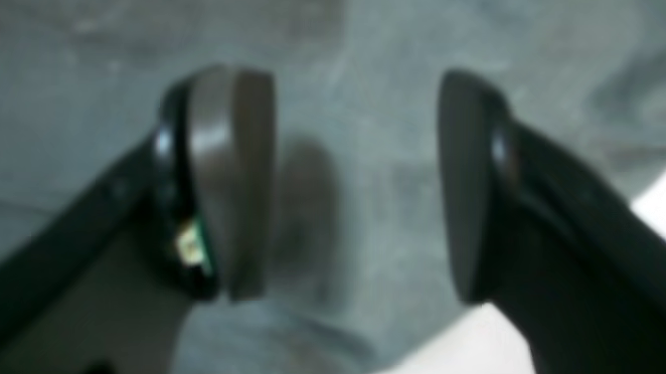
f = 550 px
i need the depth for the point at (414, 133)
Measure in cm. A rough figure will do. 14
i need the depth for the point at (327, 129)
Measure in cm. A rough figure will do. 13
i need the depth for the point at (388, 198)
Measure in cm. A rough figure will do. 14
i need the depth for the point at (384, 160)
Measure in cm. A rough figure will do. 14
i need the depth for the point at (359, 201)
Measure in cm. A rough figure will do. 14
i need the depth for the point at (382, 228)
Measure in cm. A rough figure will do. 14
